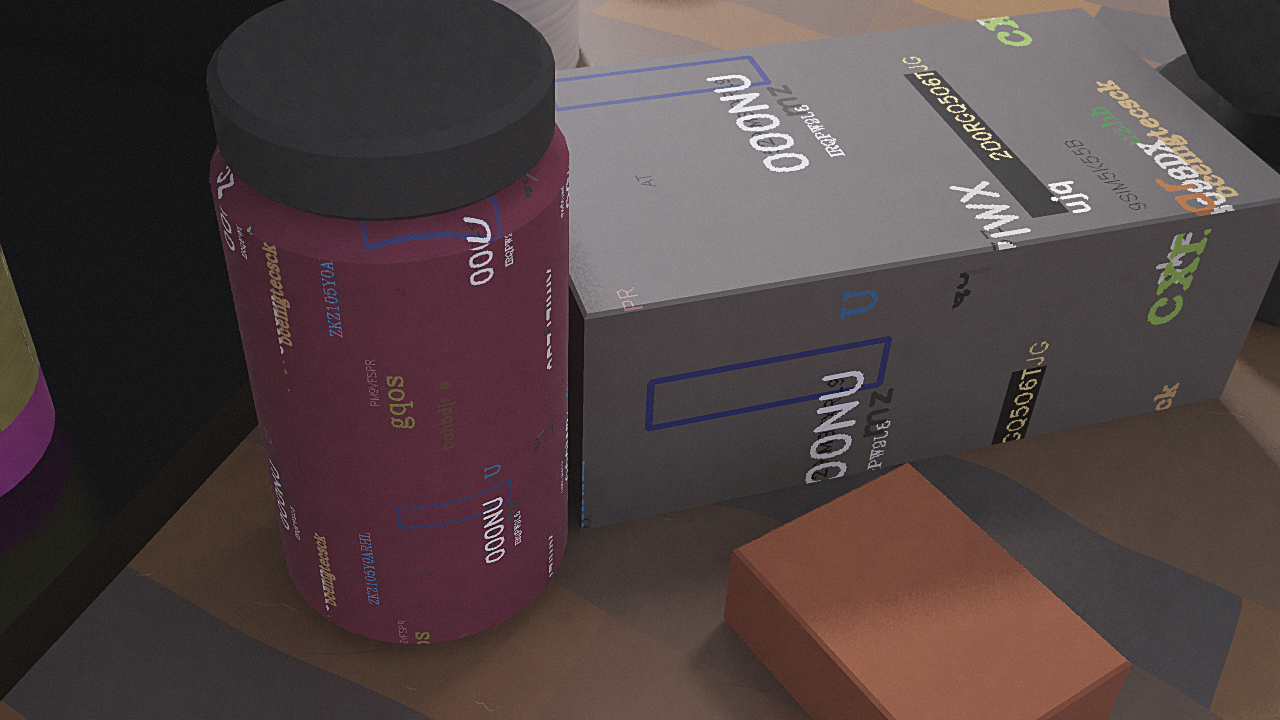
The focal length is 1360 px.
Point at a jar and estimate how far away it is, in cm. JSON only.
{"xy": [401, 302], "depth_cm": 21.9}
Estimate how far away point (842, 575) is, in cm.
27.2
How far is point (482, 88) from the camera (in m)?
0.216
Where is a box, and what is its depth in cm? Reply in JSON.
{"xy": [890, 254], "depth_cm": 28.7}
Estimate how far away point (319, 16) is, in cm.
23.2
